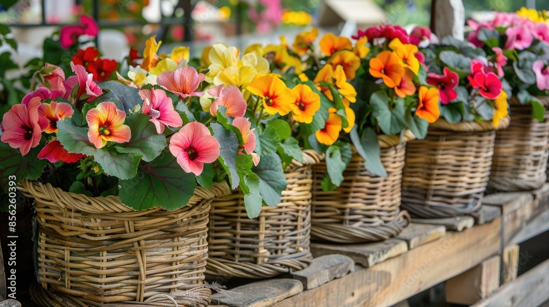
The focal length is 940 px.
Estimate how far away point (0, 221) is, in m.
1.50
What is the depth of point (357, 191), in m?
1.73
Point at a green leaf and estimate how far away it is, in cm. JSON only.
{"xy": [100, 155], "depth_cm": 125.7}
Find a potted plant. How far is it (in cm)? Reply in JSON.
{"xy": [456, 134], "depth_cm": 192.9}
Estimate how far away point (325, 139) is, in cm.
158.0
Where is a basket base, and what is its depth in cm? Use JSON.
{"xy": [359, 231], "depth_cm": 174.4}
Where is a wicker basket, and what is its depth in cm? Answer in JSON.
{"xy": [264, 231], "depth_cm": 153.9}
